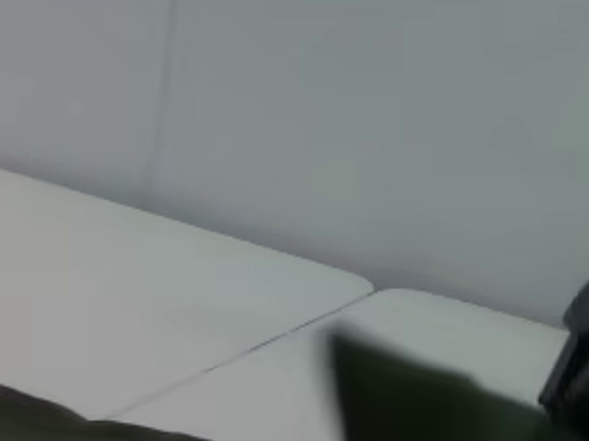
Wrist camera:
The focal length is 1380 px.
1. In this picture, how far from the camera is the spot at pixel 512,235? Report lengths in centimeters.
83.6 centimeters.
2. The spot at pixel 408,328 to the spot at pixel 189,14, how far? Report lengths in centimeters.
Close to 27.2 centimeters.
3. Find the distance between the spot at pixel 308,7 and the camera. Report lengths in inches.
The depth is 34.5 inches.
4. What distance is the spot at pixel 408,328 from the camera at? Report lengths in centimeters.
Maybe 79.2 centimeters.
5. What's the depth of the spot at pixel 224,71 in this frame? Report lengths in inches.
Roughly 36.0 inches.
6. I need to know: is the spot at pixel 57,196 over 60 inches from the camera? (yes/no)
No.
